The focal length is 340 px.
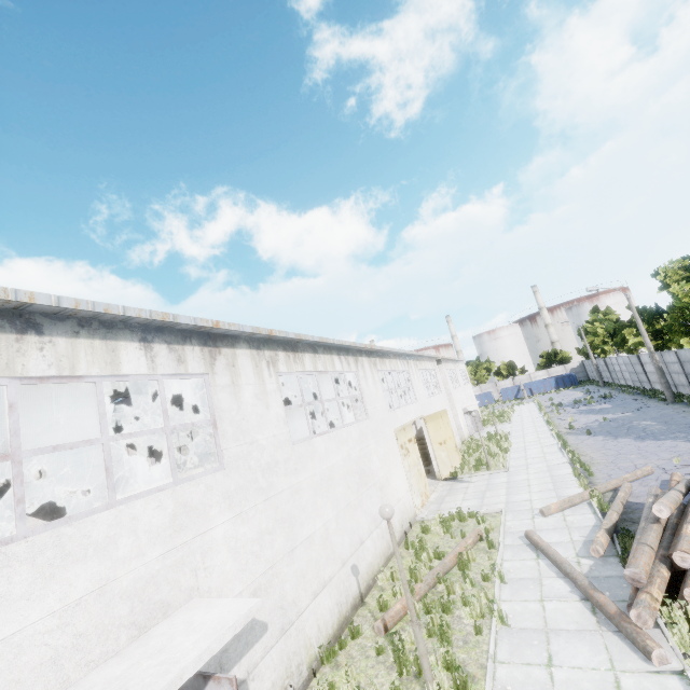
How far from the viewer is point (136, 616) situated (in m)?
5.08

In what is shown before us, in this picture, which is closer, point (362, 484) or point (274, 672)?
point (274, 672)

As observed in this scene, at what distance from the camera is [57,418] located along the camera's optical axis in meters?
15.8

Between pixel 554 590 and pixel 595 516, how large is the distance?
15.1 feet

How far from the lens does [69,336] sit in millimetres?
5438

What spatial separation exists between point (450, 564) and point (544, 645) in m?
3.80

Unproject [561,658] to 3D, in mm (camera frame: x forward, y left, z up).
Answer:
(6531, -4092, -5929)

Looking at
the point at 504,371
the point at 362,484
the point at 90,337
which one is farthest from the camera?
the point at 504,371

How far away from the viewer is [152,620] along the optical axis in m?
5.25

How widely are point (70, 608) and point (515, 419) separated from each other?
132ft

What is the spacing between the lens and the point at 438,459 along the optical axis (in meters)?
21.0

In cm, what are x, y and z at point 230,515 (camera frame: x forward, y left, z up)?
(702, 234, -348)

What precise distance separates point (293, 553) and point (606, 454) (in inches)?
696

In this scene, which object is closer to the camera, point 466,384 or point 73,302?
point 73,302

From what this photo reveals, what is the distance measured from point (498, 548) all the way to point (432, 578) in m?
2.76

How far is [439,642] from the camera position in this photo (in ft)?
23.1

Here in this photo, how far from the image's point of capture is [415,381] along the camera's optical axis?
2258 centimetres

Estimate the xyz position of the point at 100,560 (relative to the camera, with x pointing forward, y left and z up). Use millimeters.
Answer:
(4914, 3478, -3064)

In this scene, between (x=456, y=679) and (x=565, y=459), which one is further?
(x=565, y=459)

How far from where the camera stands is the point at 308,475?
9680 mm

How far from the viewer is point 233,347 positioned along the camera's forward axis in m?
8.60

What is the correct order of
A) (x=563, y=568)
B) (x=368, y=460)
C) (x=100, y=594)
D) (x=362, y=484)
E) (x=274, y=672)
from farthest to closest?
(x=368, y=460), (x=362, y=484), (x=563, y=568), (x=274, y=672), (x=100, y=594)

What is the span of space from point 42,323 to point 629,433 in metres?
27.1
